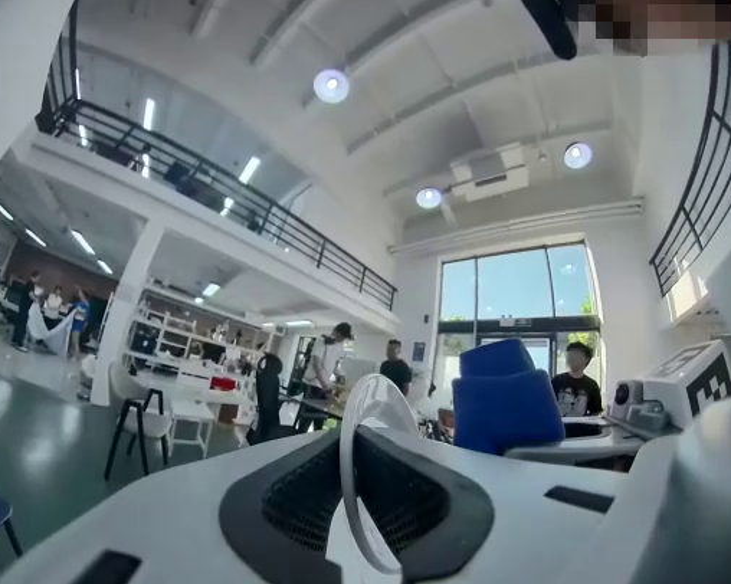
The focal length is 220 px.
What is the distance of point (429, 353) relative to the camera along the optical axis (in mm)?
4432

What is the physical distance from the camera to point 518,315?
3995mm

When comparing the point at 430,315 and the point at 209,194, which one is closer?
the point at 209,194

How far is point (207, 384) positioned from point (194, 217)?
207.9 cm

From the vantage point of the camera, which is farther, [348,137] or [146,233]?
[348,137]

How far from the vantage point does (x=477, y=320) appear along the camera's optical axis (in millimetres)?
4438

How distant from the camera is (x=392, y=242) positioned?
5.913 meters

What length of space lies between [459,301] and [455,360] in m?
1.362

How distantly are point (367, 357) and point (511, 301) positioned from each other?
3.487 m

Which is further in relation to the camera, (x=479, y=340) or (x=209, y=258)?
(x=479, y=340)

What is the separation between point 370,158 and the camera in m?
4.748

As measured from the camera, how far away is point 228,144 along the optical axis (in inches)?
158.16

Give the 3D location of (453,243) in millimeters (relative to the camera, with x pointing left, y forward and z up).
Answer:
(-2095, 5057, 1163)

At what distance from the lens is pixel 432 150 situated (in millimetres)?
4373

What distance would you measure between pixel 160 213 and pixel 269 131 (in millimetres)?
2502

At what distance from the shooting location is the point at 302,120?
379.6cm

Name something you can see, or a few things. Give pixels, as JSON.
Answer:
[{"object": "plate", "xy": [351, 448]}]

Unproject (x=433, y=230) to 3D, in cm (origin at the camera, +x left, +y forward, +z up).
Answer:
(-179.3, 563.9, 161.7)
